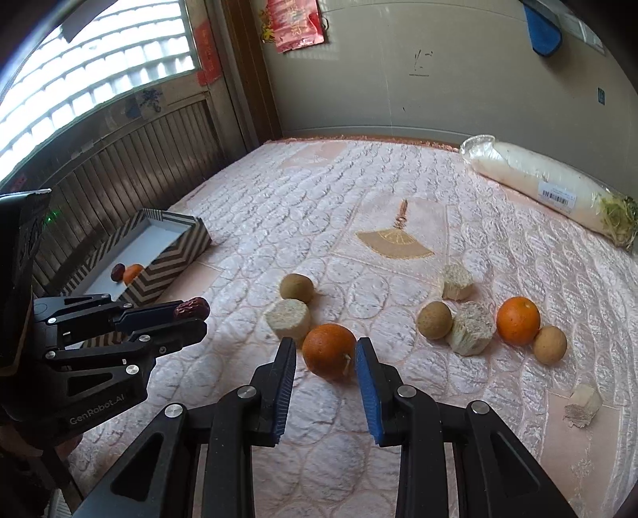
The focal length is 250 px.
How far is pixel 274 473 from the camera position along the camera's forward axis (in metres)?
0.107

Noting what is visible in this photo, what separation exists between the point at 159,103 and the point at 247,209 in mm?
429

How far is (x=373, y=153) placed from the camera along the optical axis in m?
0.390

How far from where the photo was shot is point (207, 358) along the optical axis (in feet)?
0.545

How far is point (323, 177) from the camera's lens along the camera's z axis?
13.43 inches

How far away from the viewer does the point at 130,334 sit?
0.418 ft

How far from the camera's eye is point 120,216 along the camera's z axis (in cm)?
39.4

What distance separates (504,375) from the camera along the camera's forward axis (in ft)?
0.387

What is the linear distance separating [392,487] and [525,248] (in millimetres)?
241

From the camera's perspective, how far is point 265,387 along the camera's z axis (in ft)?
0.267

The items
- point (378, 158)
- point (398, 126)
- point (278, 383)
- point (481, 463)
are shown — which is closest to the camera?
point (481, 463)

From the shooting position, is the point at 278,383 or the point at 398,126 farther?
the point at 398,126

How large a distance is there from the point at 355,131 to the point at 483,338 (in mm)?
702

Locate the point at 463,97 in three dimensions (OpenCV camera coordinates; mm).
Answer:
(363, -473, 410)

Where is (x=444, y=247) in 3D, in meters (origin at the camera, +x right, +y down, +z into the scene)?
(0.114, -0.033, 0.205)

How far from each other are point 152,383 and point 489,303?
0.904 feet

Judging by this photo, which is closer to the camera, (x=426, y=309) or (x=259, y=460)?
(x=259, y=460)
